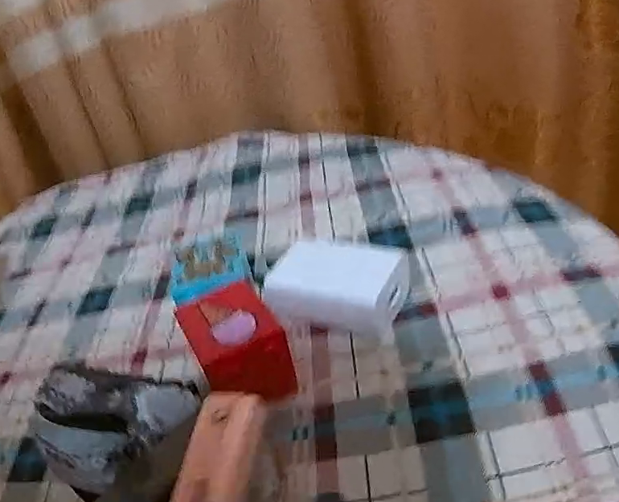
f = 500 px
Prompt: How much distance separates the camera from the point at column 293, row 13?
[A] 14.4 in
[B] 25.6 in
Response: A

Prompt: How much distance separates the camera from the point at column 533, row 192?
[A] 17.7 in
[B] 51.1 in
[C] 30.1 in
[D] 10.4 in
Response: D

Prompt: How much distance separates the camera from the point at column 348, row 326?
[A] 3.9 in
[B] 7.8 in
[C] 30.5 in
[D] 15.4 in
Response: B

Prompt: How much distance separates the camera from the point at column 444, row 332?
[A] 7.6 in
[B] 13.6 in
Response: A

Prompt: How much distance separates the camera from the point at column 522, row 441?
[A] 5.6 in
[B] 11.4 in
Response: A

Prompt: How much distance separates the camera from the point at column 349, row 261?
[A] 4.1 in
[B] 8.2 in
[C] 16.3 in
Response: B

